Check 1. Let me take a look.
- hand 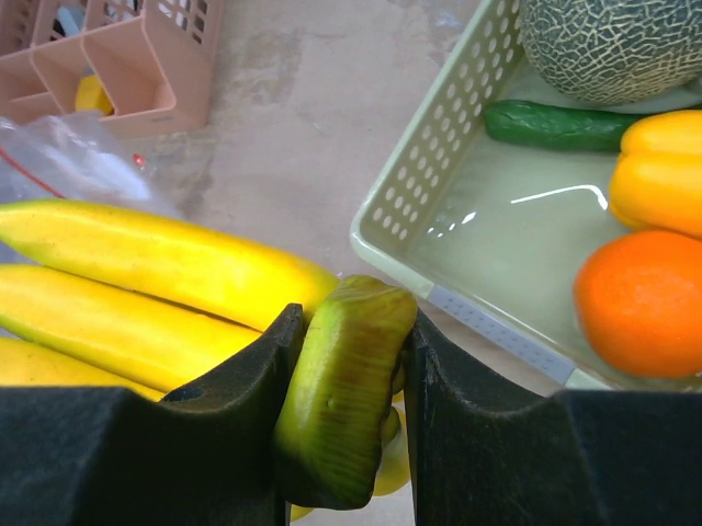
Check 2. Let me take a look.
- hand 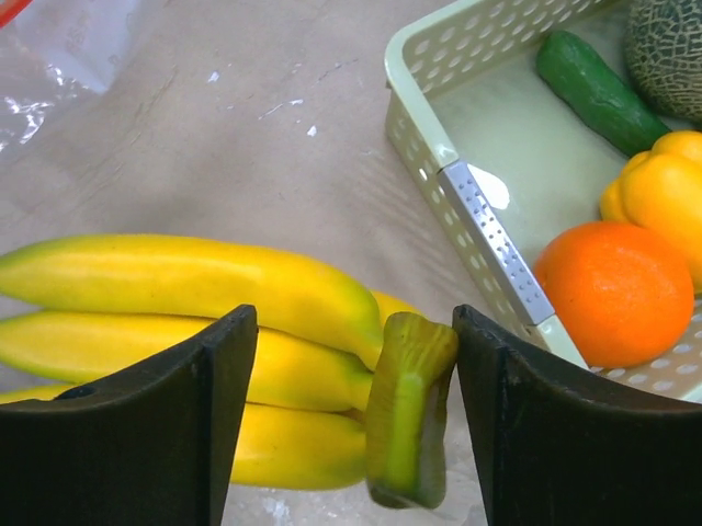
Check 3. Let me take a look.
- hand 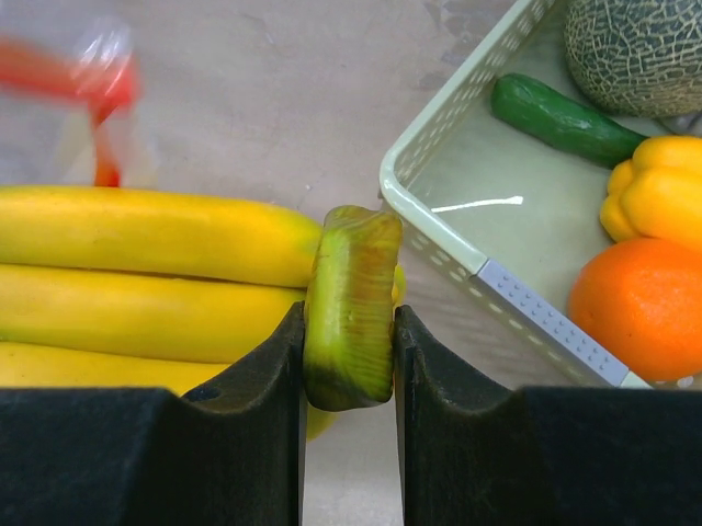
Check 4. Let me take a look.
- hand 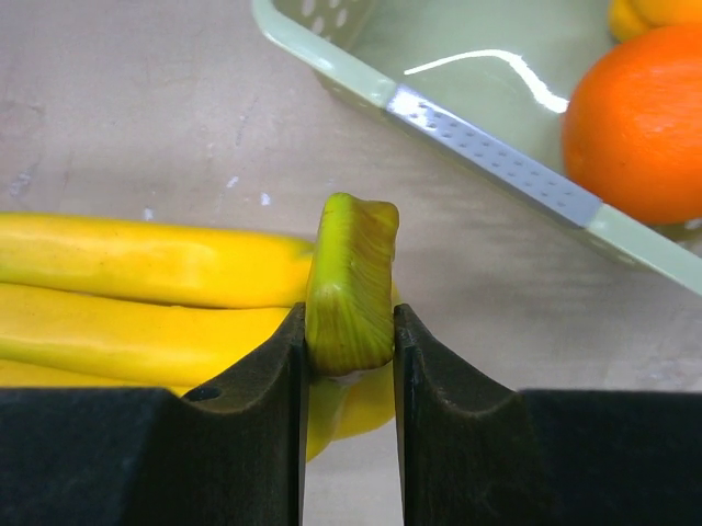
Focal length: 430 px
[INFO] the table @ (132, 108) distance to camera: 24.8 cm
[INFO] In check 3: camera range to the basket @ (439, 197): 27.6 cm
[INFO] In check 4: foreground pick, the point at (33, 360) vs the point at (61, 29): the point at (33, 360)
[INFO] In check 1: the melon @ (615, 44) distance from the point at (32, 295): 28.6 cm
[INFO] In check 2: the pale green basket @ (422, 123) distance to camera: 19.0 cm
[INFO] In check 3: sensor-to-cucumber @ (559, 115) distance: 26.4 cm
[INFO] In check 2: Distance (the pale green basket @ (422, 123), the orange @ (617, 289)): 12.0 cm
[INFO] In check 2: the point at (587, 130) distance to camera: 28.2 cm
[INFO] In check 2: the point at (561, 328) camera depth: 18.4 cm
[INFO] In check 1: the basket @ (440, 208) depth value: 32.7 cm
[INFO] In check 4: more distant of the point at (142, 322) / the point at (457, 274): the point at (457, 274)
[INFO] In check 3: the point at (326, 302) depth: 11.5 cm
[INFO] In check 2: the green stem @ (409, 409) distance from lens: 11.4 cm
